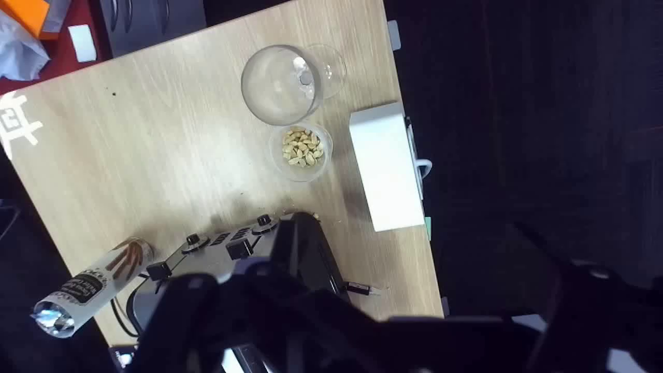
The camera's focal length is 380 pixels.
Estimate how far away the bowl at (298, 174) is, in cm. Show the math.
Actual size: about 10.7 cm
Edges: (268, 152), (332, 152)
Size in pixels = 332 - 268 = 64 px
Depth = focal length * actual size / size in pixels = 380 * 10.7 / 64 = 63.5 cm
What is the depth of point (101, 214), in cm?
77.0
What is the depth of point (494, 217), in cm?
151.6
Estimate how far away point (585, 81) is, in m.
1.289
